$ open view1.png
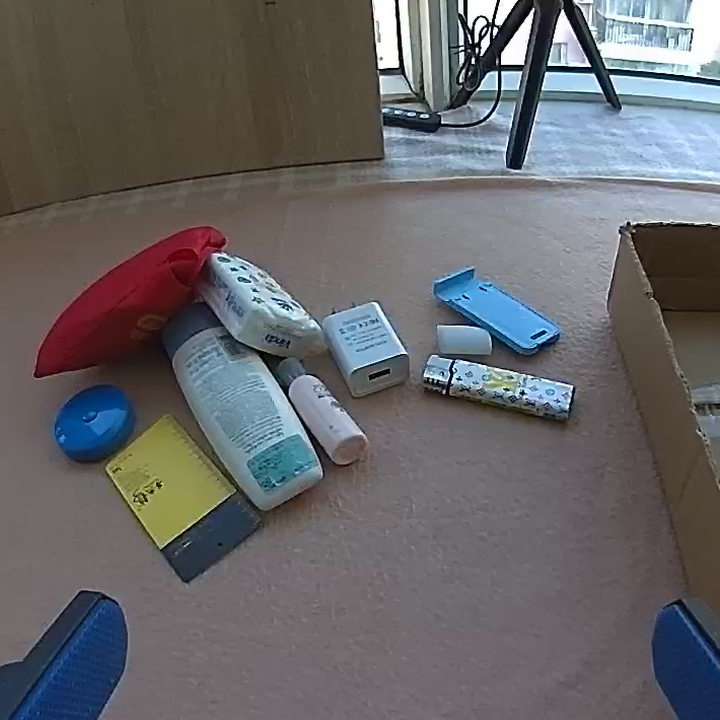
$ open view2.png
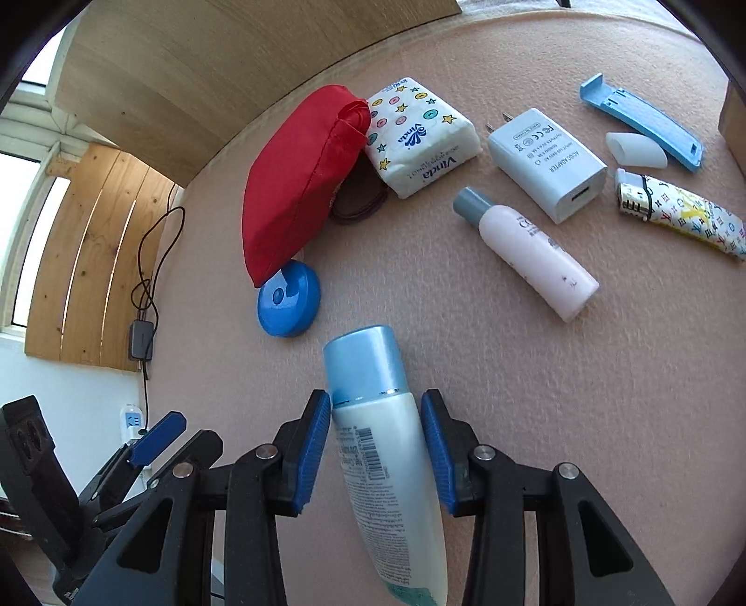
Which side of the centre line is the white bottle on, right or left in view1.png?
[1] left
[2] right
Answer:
1
